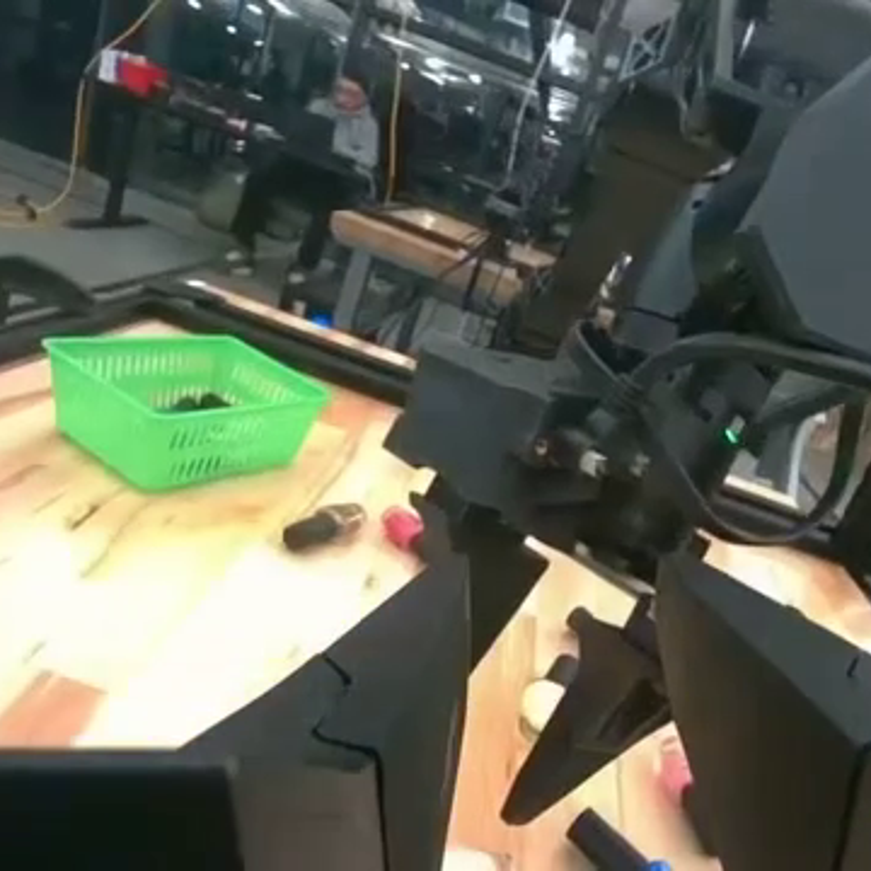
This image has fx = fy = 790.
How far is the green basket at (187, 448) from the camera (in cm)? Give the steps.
Real span ≈ 16.2 cm
Edges: (56, 413), (320, 413)
Span in the image = 320 - 56 = 264 px
Distance from the camera = focal length × real span / span in the image = 790 × 16.2 / 264 = 48.5 cm
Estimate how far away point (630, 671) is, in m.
0.224
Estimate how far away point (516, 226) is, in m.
2.101
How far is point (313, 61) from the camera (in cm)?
385.0
